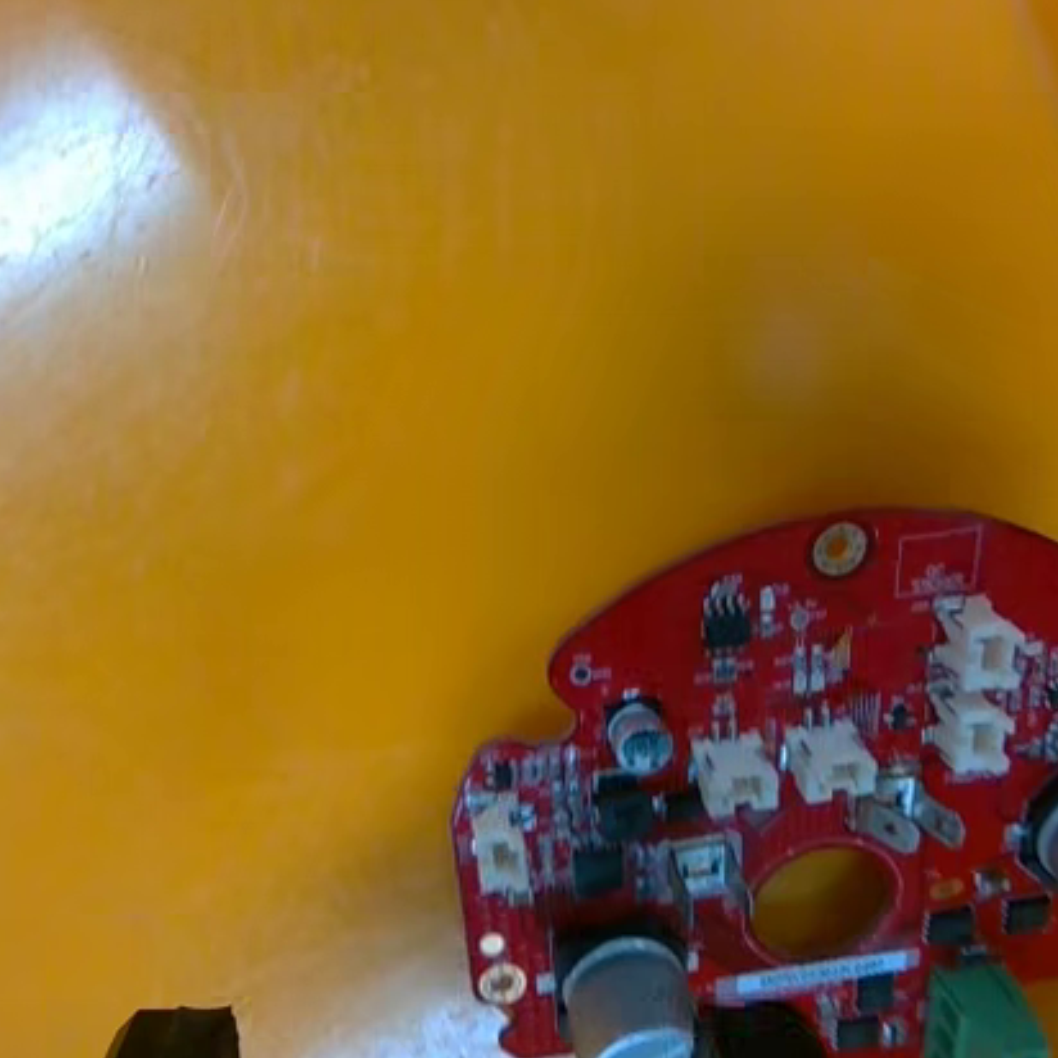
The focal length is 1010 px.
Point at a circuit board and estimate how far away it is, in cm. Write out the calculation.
Pixel: (923, 697)
Opposite edges: (458, 799), (1038, 799)
Apparent size = 1038 - 458 = 580 px
True size ≈ 7.2 cm
Depth = focal length * true size / apparent size = 1010 * 7.2 / 580 = 12.5 cm
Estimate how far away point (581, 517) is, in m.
0.123
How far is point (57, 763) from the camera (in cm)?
12.6
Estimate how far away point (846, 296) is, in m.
0.119
